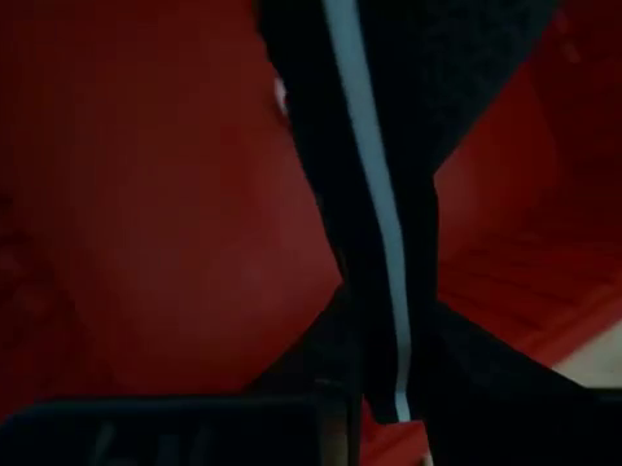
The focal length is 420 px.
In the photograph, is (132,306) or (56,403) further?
(132,306)

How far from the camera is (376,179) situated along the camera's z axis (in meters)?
0.060

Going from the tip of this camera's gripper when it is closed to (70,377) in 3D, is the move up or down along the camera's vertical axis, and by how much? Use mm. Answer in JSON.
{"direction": "down", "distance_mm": 84}

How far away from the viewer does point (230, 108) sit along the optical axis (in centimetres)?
39.3

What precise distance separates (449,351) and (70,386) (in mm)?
321

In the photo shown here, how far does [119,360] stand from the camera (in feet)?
1.239

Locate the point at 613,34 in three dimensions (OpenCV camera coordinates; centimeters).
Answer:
(26.7, -17.6, 34.6)

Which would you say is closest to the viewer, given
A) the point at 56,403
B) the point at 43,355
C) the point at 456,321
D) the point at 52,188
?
the point at 56,403

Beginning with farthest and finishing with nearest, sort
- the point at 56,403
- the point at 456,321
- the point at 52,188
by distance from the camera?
the point at 52,188 → the point at 456,321 → the point at 56,403

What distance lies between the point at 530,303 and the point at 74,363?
0.340m

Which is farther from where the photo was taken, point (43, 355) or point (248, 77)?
point (248, 77)

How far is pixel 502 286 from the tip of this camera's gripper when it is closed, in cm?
26.3

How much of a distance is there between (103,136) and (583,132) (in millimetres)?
464

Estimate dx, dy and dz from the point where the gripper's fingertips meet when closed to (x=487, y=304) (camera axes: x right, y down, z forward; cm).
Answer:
(11.7, 3.5, 20.4)

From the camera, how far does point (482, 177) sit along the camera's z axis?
1.447 ft

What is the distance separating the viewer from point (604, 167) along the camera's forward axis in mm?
406

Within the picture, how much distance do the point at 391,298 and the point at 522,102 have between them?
463 mm

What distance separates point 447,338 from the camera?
7.3 cm

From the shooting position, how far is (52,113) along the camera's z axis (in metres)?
0.366

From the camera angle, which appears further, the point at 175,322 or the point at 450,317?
the point at 175,322

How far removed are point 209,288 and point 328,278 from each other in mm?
112

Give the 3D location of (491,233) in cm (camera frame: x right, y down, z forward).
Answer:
(19.7, 0.1, 44.0)

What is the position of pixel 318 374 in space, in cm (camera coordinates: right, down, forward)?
(0.1, 2.1, 6.2)

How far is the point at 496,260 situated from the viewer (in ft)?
1.242

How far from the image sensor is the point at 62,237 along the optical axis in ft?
1.208

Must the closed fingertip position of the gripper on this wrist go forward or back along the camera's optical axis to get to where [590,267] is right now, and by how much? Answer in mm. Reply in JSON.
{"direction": "forward", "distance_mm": 187}

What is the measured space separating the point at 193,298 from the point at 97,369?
0.093 metres
